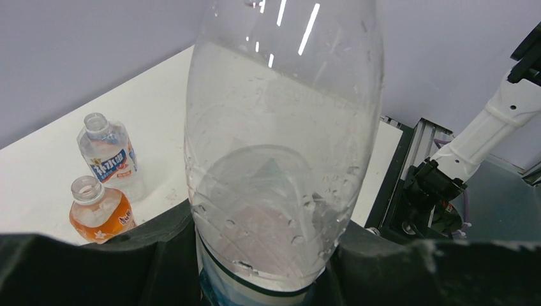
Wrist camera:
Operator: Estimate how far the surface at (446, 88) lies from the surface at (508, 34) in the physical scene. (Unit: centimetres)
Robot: 15.9 cm.
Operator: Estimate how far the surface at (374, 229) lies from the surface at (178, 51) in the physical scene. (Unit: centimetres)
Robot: 75.5 cm.
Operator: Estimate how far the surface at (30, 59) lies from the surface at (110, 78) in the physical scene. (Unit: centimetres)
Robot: 17.9 cm.
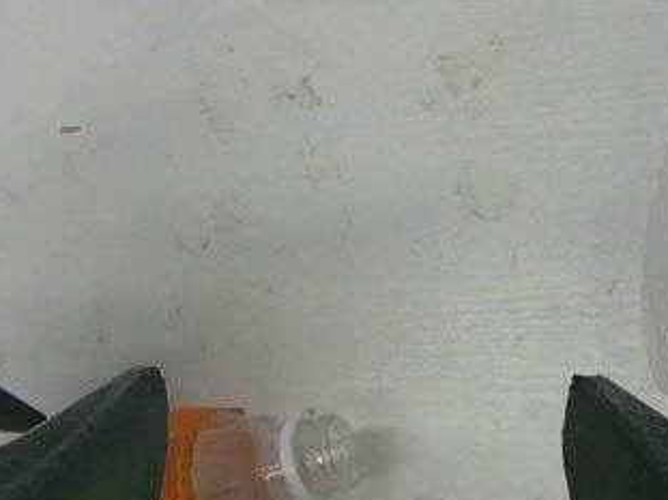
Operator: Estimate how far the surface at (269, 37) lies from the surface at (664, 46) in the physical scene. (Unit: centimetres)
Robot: 16.2 cm.
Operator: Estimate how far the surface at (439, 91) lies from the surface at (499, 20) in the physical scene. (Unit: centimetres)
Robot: 3.4 cm.
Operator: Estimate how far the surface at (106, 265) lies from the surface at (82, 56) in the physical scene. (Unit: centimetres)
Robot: 10.3 cm.
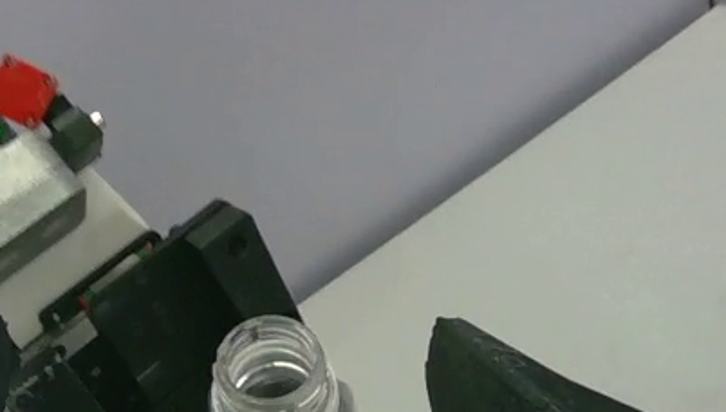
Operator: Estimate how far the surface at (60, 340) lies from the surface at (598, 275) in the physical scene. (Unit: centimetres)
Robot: 57.9 cm.
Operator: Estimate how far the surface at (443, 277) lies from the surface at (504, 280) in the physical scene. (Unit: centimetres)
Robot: 6.1 cm.
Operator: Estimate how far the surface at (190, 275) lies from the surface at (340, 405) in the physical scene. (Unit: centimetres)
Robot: 8.7 cm.
